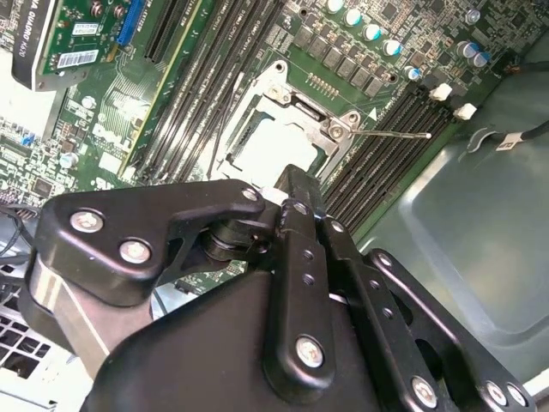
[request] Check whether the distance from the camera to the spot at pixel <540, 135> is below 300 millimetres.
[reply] yep
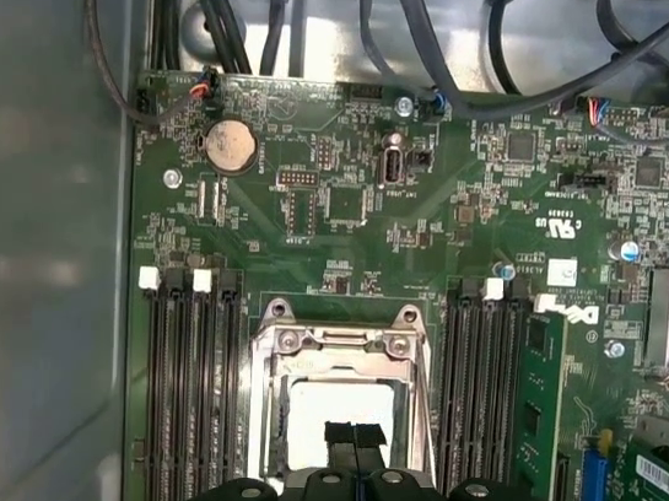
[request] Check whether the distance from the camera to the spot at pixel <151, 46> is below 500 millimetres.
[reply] yep
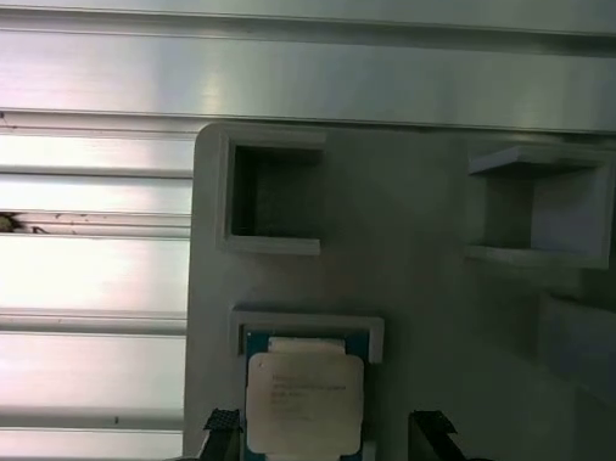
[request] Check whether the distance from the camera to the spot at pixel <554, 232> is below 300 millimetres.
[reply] yep
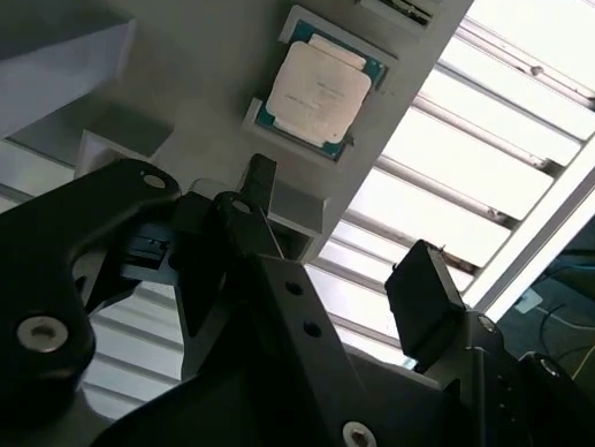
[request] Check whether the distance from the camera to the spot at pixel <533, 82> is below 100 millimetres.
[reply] nope
